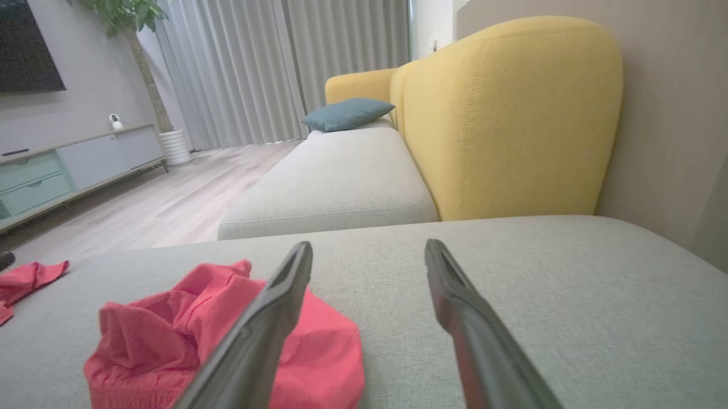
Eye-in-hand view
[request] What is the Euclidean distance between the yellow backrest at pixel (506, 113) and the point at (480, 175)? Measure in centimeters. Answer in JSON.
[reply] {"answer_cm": 11.8}
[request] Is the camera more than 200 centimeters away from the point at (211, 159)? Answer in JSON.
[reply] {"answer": true}
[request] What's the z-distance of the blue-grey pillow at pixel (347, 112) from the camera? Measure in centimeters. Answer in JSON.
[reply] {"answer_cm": 169.3}
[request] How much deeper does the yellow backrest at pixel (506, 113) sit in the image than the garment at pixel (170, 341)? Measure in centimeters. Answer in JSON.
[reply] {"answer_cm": 28.1}
